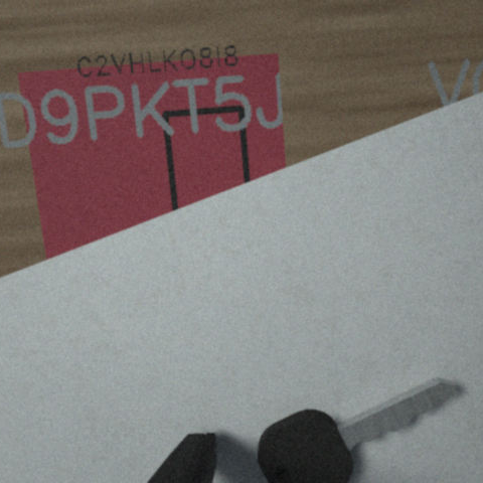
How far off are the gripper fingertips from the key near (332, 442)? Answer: 0.7 cm
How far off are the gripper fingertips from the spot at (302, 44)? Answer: 9.9 cm
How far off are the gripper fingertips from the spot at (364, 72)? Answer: 9.2 cm
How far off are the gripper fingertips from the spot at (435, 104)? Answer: 8.6 cm
